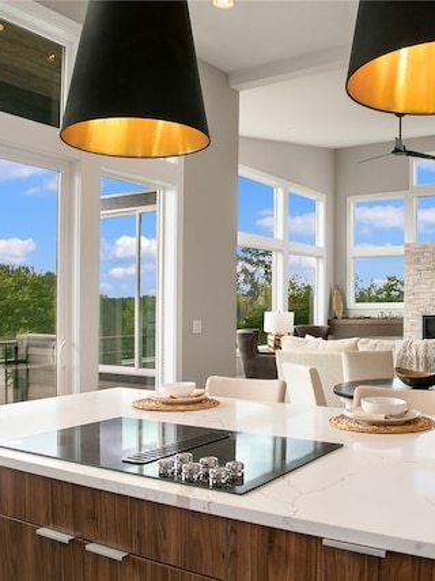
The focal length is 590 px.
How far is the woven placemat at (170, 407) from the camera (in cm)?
230.9
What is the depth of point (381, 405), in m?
1.967
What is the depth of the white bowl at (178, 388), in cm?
240.8
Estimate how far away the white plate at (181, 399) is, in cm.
235.8
